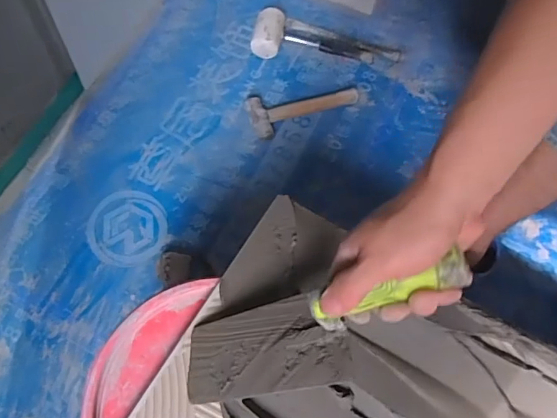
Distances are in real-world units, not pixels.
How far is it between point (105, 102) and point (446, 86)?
2.580 feet

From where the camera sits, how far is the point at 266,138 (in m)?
1.011

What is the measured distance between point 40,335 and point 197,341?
487 millimetres

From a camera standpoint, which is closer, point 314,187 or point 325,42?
point 314,187

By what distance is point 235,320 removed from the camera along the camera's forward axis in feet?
1.609

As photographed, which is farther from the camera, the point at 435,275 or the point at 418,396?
the point at 418,396

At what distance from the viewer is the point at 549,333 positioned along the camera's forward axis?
98.0cm

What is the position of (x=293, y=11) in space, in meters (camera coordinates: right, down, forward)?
(0.029, -0.484, 1.184)

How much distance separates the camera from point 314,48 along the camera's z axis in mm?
1143

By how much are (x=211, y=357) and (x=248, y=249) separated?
0.474ft

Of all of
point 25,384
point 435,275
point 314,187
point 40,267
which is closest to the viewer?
point 435,275

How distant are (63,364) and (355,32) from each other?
98.8 centimetres

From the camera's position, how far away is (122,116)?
1.015m

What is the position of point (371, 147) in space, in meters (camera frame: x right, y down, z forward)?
(0.198, -0.131, 1.052)

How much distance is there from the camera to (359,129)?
1.071 metres

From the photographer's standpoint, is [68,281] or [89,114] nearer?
[68,281]

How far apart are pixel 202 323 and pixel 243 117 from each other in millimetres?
631

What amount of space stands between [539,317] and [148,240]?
0.809 meters

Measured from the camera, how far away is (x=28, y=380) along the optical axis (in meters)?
0.773

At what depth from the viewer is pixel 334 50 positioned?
3.749ft

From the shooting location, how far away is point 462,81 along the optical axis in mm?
1149

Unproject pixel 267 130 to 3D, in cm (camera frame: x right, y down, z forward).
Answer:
(-2.8, -16.8, 101.0)

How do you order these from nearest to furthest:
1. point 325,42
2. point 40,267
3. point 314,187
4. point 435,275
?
point 435,275 < point 40,267 < point 314,187 < point 325,42
